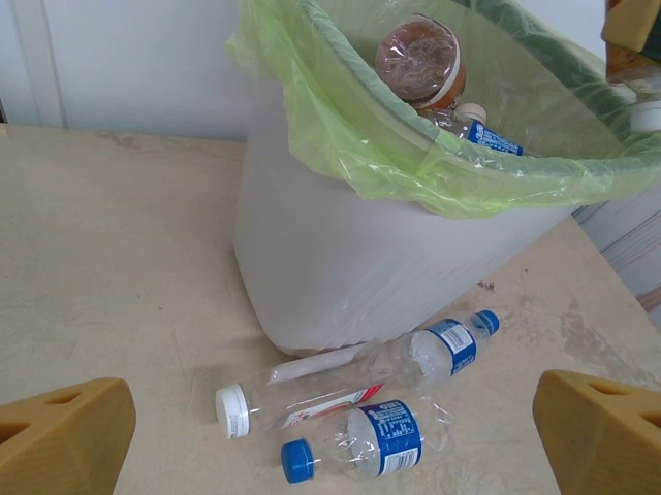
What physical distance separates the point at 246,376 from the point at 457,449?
0.750ft

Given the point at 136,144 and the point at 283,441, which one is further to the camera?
the point at 136,144

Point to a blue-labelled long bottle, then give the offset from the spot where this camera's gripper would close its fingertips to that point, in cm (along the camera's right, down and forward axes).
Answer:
(454, 345), offset (13.3, 7.1, 32.4)

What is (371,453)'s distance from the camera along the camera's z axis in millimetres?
330

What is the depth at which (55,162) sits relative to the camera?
0.458m

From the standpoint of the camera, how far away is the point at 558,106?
328 mm

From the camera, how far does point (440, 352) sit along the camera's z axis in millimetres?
412

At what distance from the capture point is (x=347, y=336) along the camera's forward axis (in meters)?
0.355

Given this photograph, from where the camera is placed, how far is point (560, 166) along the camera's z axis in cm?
19.1

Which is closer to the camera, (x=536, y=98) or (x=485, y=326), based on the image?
(x=536, y=98)

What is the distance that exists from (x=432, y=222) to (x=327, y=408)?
210 millimetres

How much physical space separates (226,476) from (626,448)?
0.334 metres

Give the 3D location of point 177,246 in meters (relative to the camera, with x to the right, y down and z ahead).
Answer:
(-0.165, 0.002, 0.445)

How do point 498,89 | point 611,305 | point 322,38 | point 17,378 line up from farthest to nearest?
point 611,305, point 498,89, point 17,378, point 322,38

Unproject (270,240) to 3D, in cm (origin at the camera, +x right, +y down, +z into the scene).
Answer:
(-4.7, -0.3, 33.4)

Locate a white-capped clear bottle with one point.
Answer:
[300,387]

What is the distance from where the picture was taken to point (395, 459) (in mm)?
332

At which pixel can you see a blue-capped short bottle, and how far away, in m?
[367, 443], 0.334 m

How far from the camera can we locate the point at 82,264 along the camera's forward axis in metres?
0.396

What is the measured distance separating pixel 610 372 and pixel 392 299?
0.445 m
